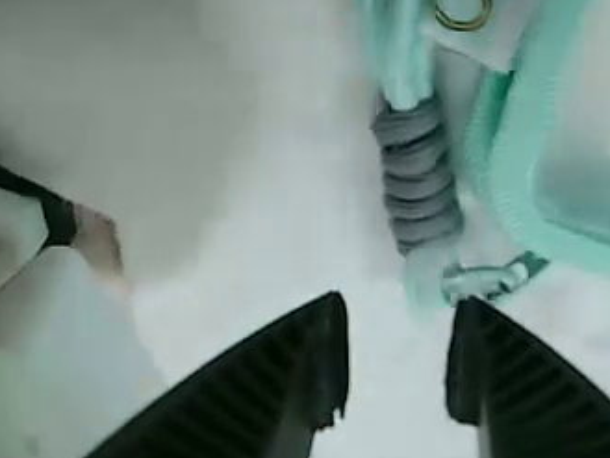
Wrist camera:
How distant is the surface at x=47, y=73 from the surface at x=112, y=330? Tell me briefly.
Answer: About 0.057 m.
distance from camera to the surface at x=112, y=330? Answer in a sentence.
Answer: That's 0.192 m.
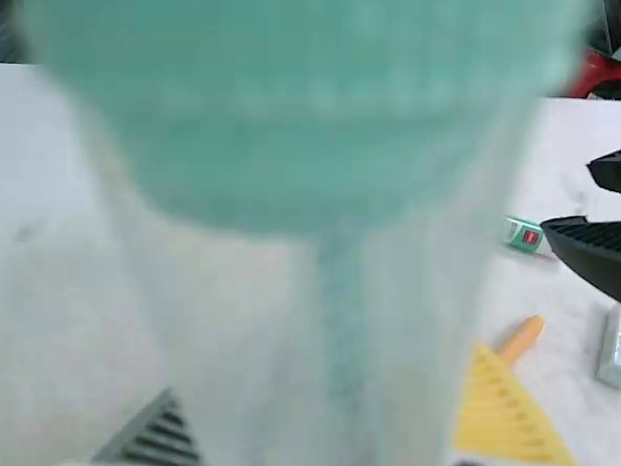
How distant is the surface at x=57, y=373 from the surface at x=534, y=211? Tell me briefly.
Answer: About 0.318 m.
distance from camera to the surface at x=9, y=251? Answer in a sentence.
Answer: That's 0.288 m.
